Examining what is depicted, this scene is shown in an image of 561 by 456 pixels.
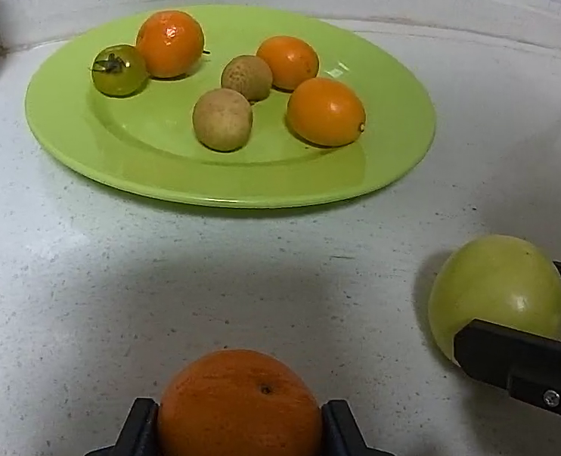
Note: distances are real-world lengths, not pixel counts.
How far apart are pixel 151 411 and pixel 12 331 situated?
0.07 m

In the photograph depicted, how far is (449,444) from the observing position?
5.27 inches

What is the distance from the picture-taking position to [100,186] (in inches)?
7.70

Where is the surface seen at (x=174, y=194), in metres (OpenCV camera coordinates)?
(-0.039, -0.013, 0.169)

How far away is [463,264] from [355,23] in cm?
31.5

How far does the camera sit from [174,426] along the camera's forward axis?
0.318 feet

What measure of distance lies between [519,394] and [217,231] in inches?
4.97

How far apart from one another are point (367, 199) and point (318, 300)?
2.58 inches

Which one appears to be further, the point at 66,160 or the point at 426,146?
the point at 426,146

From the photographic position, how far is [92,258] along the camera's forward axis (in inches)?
6.58

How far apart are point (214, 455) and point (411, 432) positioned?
0.07m

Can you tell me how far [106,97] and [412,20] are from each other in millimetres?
318

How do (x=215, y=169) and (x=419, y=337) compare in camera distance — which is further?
(x=215, y=169)

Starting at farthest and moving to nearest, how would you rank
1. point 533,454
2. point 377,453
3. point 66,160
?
point 66,160
point 533,454
point 377,453

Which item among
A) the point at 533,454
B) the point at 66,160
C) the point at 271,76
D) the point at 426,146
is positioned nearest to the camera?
the point at 533,454

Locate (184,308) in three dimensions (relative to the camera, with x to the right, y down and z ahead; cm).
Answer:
(-3.3, 2.8, 15.7)

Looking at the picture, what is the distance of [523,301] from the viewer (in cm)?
13.0

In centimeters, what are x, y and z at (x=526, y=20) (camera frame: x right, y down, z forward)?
(29.1, -25.3, 45.7)

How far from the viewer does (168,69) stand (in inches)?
9.77

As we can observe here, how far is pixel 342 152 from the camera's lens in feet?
0.70

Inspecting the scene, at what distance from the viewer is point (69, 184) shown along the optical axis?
0.641 ft

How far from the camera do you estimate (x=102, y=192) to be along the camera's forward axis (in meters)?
0.19

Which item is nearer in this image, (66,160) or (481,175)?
(66,160)
